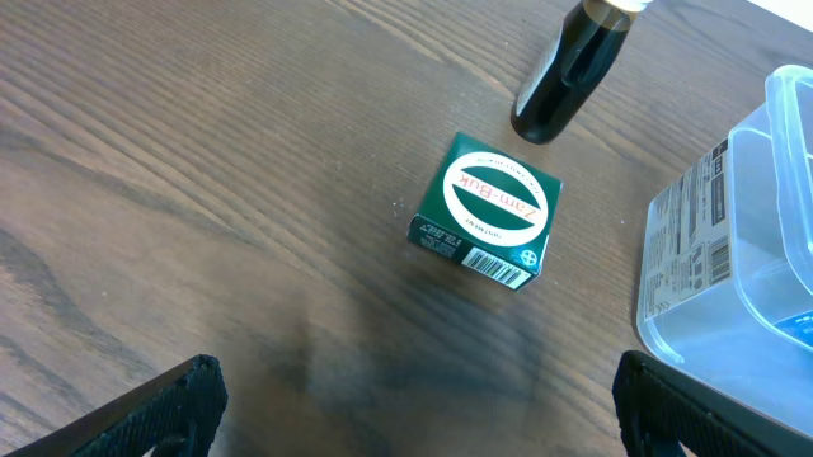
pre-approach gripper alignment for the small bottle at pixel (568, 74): 0.087 m to the right; 0.050 m up
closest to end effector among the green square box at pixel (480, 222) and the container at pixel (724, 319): the green square box
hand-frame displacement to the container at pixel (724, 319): 0.127 m to the right; 0.032 m down; 0.061 m forward
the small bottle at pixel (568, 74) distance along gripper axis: 0.167 m
